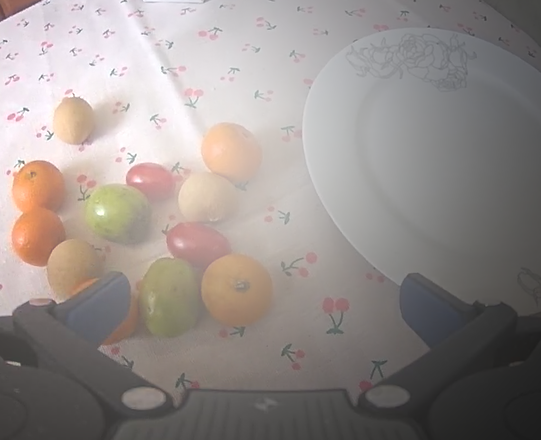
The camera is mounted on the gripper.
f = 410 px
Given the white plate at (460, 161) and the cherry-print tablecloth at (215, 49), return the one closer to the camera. the white plate
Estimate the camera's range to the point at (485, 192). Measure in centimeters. around 21.4 centimeters
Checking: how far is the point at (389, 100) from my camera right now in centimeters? around 24.4 centimeters
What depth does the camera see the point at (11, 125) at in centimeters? around 24.2 centimeters
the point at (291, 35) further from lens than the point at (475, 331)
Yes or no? yes
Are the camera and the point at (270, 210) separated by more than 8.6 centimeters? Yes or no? yes
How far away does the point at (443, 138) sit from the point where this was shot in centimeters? around 23.2 centimeters
